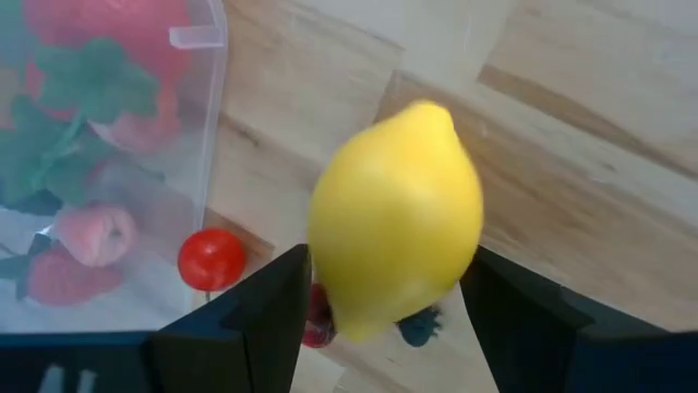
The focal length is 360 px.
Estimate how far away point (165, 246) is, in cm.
16.8
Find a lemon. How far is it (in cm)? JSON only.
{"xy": [395, 216], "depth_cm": 8.5}
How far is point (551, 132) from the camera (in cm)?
9.1
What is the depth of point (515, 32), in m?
0.085
